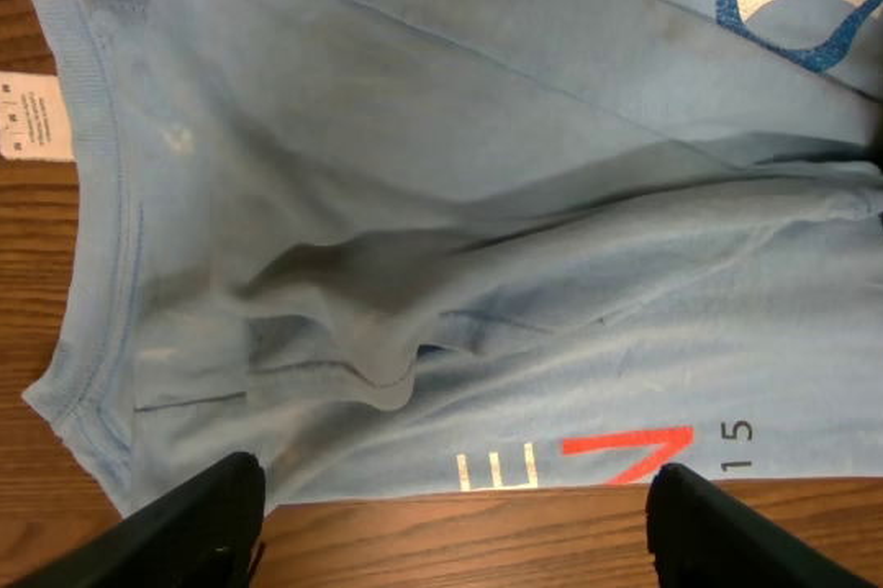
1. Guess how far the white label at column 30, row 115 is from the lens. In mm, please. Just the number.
169
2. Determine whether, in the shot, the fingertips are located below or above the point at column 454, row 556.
above
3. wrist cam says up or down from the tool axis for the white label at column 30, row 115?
up
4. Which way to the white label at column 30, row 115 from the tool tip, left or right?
left
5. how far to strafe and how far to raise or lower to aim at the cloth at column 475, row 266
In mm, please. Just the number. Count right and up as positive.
(+6, +1)
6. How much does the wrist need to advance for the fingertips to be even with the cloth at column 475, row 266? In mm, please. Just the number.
98
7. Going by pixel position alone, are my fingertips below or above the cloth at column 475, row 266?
below
